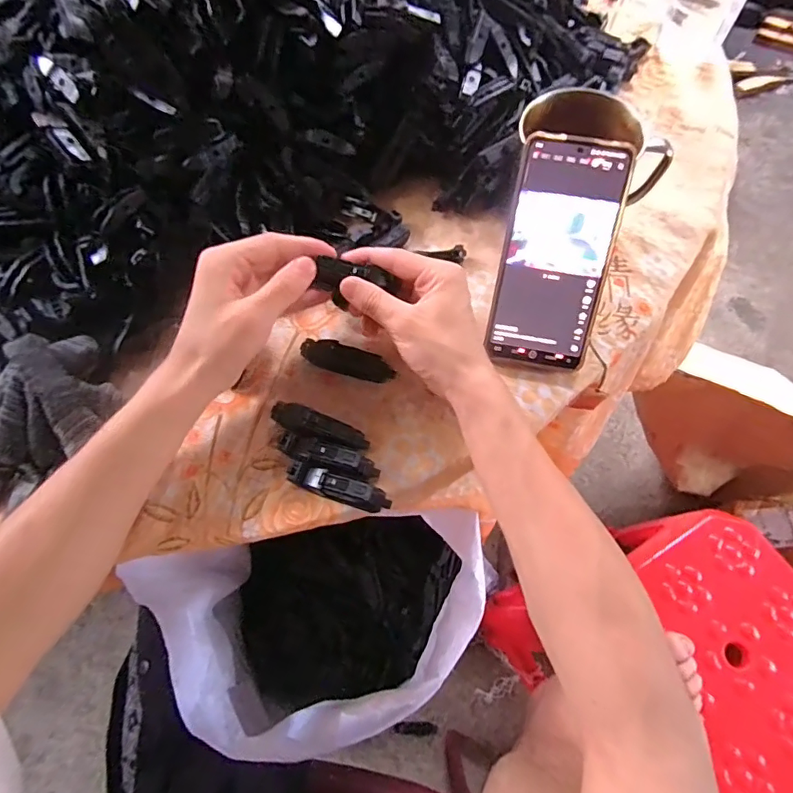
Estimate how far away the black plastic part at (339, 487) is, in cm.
34.6
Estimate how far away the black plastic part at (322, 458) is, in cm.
35.2
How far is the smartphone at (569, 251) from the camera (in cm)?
36.2
